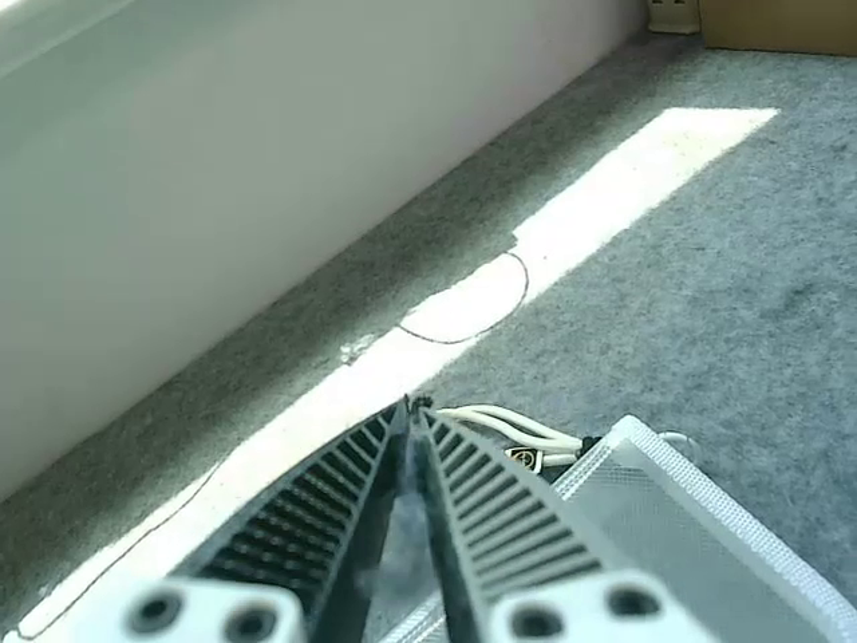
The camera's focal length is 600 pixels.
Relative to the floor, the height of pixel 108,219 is 13.0 centimeters.
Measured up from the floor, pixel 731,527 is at 3.1 centimeters.
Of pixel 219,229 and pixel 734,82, pixel 734,82 is lower.
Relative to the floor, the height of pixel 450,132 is 3.1 centimeters.
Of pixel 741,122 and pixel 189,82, pixel 741,122 is lower.
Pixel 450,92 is 6.2 centimeters above the floor.
